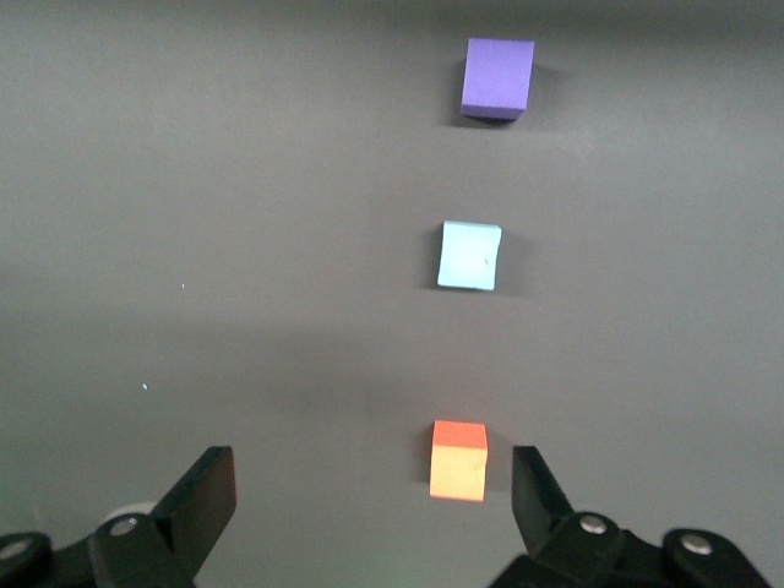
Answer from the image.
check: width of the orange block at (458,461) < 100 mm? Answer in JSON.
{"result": true}
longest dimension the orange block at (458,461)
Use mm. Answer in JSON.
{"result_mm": 87}
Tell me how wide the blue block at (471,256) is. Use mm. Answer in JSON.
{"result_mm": 59}
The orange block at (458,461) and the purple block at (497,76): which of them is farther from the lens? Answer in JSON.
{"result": "orange block"}
